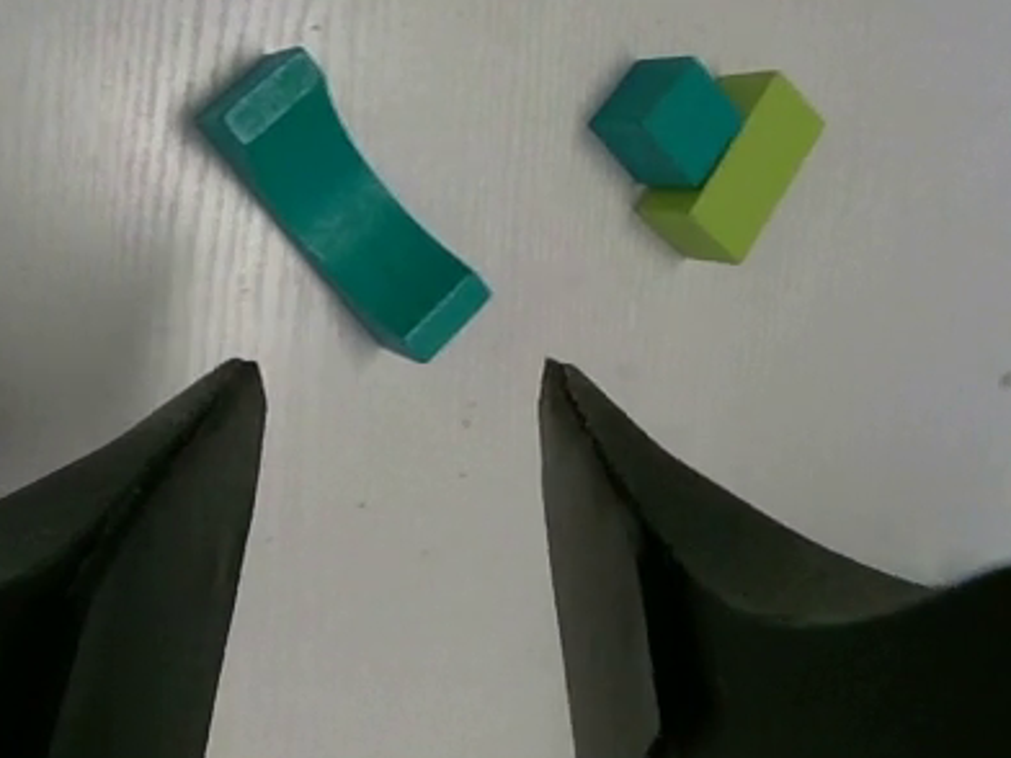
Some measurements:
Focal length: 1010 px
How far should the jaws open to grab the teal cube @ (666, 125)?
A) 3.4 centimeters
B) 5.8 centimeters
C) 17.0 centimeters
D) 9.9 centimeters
A) 3.4 centimeters

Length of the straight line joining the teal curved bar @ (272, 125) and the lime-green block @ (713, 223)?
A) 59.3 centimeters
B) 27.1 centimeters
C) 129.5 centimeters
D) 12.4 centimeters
D) 12.4 centimeters

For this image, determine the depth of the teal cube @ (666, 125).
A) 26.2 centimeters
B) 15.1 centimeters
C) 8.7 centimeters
A) 26.2 centimeters

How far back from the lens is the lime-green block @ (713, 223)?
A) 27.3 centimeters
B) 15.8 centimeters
A) 27.3 centimeters

